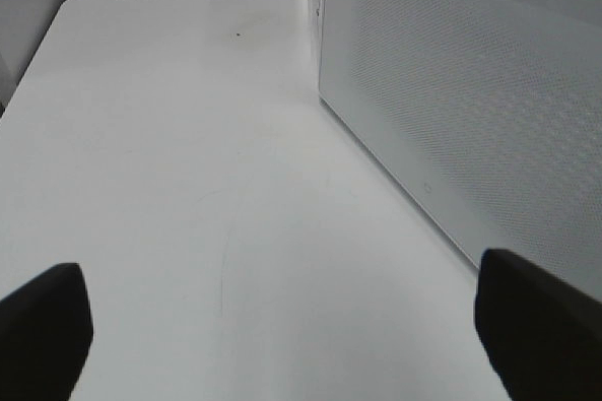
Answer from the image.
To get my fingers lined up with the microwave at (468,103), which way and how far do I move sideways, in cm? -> My estimate is 12.7 cm right.
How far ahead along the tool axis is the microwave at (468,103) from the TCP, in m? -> It's 0.233 m.
